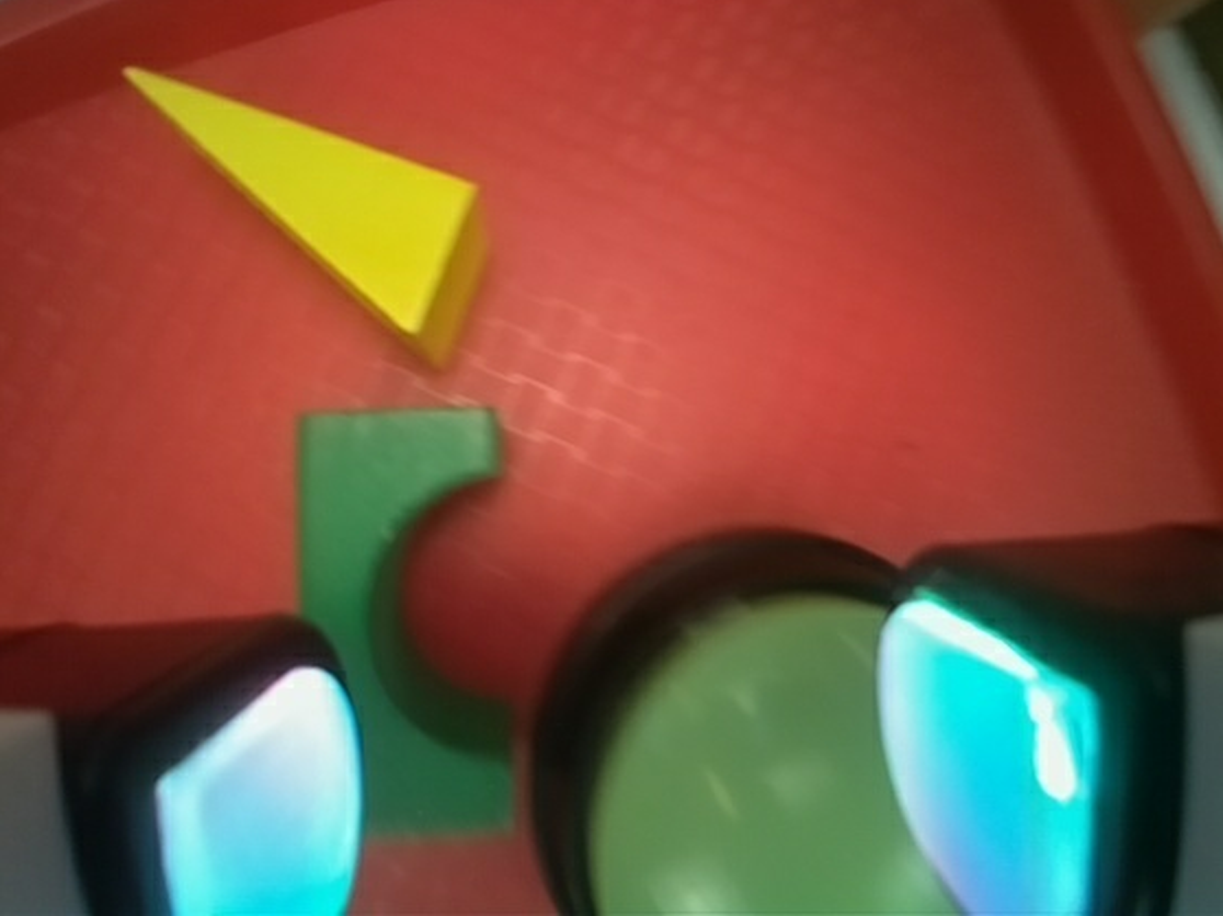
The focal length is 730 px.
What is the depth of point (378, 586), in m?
0.10
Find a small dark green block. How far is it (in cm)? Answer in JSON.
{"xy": [378, 467], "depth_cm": 10.0}
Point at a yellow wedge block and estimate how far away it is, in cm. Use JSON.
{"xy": [391, 224], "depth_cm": 10.4}
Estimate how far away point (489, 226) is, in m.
0.14
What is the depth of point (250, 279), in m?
0.14
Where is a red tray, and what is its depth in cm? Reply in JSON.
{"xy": [860, 264], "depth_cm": 15.2}
